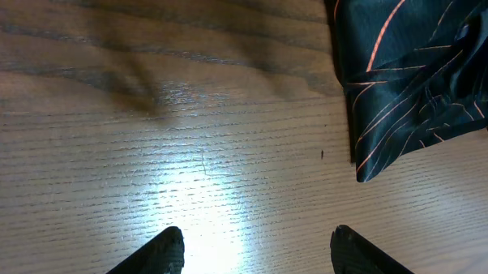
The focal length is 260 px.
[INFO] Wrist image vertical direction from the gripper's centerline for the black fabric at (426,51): up
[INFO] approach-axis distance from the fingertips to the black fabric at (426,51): 9 cm
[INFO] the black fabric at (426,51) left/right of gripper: right
